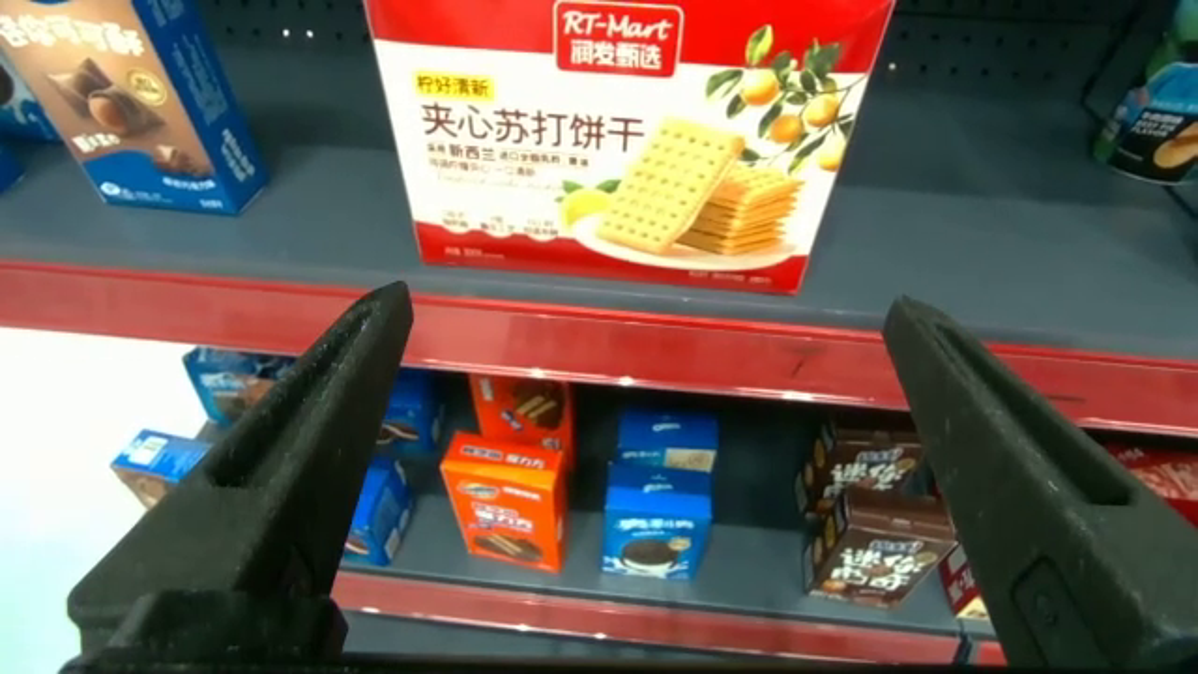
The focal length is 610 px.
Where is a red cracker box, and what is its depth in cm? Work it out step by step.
Pixel: (626, 130)
Endpoints: (397, 146), (845, 146)
Apparent size = 845 - 397 = 448 px
True size ~ 19.6 cm
Distance = focal length * true size / apparent size = 610 * 19.6 / 448 = 26.7 cm
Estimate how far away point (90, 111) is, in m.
0.313
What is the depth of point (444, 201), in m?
0.295
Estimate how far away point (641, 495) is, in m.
0.540
